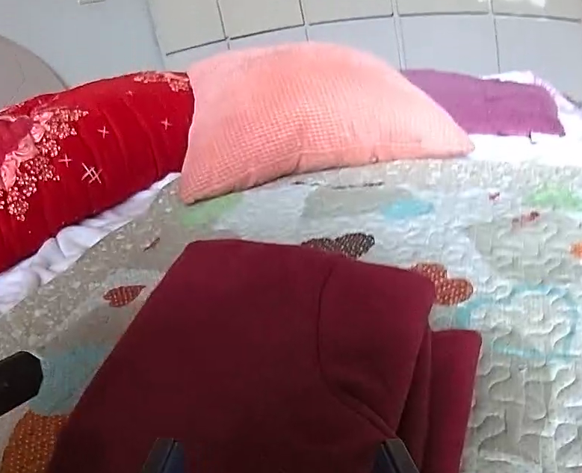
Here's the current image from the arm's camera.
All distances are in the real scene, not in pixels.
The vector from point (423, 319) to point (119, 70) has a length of 227.4 cm.
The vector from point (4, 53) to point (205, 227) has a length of 154.7 cm.
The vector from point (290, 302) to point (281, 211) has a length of 28.4 cm.
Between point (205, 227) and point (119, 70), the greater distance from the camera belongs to point (119, 70).
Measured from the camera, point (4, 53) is 146.4 cm away.
